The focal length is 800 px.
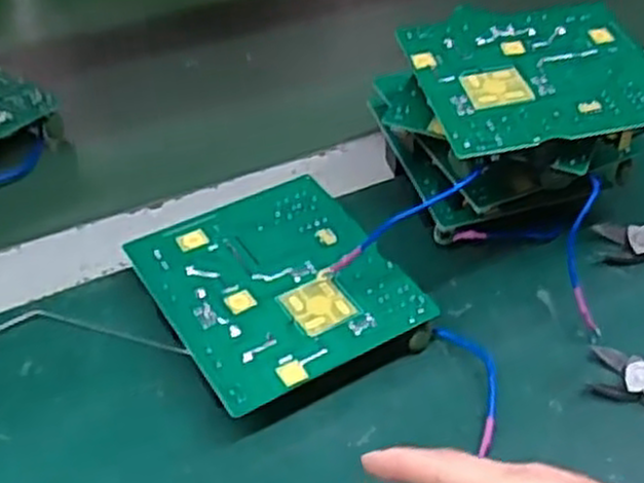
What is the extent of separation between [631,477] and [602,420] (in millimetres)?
30

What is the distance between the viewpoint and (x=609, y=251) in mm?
453

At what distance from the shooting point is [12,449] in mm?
381

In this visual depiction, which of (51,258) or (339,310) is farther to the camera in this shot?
(51,258)

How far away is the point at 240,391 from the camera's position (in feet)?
1.209

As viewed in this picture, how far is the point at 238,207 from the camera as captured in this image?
46.4 cm

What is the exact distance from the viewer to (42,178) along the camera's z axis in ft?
1.794

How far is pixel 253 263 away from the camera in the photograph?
42.9cm

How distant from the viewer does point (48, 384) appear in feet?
1.327

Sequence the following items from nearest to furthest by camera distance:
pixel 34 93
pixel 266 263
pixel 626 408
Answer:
1. pixel 626 408
2. pixel 266 263
3. pixel 34 93

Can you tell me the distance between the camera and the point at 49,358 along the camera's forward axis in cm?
41.6

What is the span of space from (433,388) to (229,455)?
10.3 centimetres

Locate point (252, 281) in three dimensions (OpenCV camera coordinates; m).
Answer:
(-0.035, 0.021, 0.420)

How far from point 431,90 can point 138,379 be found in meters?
0.205

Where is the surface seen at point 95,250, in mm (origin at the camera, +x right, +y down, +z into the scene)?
(-125, 5, 472)

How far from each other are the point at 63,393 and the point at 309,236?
0.144m

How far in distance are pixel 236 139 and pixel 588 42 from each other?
0.927ft

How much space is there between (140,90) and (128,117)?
0.085 ft

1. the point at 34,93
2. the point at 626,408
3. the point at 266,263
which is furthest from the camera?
the point at 34,93

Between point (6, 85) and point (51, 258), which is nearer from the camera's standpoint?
point (51, 258)

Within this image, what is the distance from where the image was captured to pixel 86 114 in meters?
0.627

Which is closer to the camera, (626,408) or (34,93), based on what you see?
(626,408)

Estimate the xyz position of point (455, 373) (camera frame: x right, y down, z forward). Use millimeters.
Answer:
(68, 67, 400)
